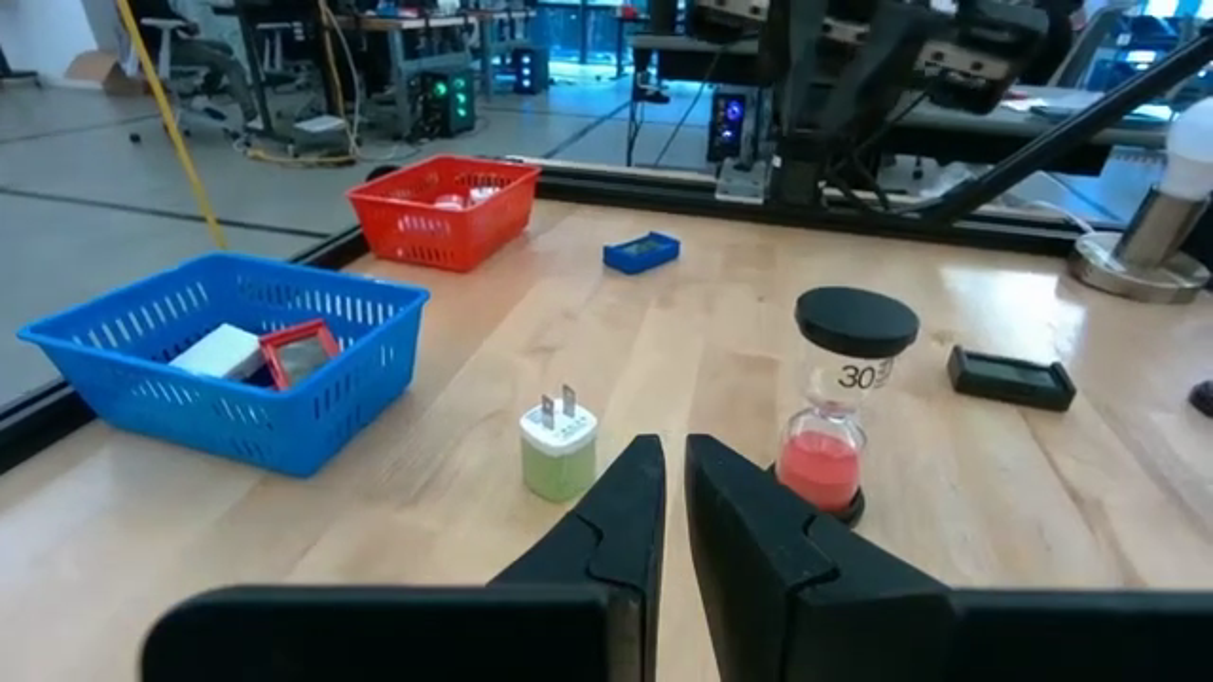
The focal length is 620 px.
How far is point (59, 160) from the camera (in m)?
3.672
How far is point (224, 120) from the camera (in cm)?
385.7
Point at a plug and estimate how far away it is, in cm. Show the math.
Pixel: (558, 448)
Edges: (559, 393), (559, 502)
Size in pixels = 502 − 393 = 109 px
Real size ≈ 5.0 cm
Depth = focal length × real size / size in pixels = 620 × 5.0 / 109 = 28.4 cm
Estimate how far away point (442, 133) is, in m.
4.247
